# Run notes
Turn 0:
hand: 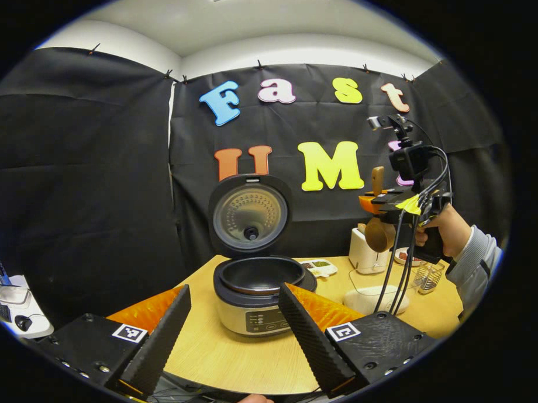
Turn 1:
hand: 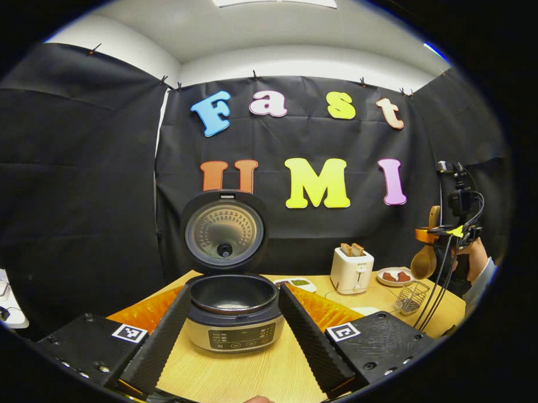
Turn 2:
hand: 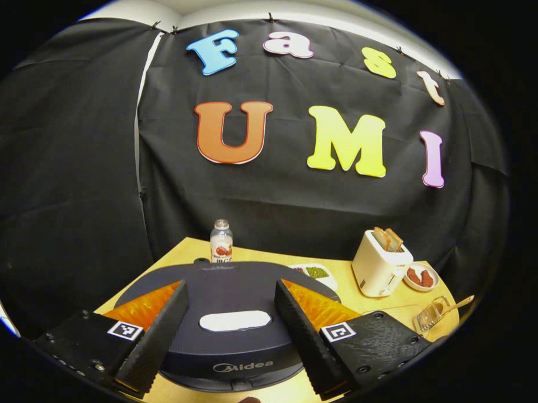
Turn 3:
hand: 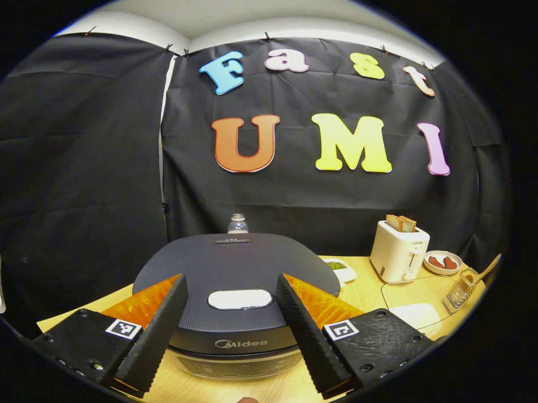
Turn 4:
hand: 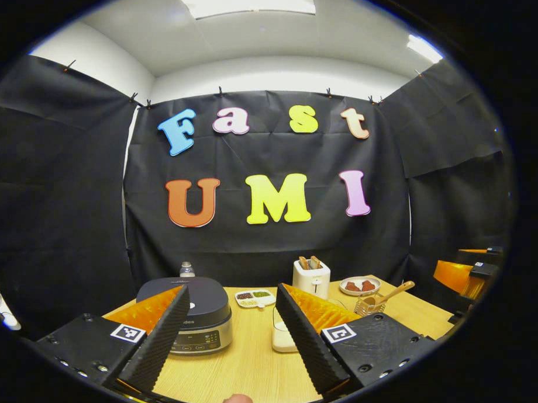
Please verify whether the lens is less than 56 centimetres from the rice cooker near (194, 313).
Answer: yes
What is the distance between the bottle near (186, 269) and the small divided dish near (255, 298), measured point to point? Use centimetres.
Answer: about 30 centimetres
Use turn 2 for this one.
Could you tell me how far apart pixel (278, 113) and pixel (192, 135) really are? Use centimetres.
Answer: about 35 centimetres
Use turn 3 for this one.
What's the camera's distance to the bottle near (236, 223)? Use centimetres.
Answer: about 51 centimetres
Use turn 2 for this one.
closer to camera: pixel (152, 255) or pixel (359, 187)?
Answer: pixel (359, 187)
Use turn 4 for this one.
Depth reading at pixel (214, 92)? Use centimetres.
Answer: about 109 centimetres
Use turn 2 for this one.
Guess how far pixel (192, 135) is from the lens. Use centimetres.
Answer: about 65 centimetres
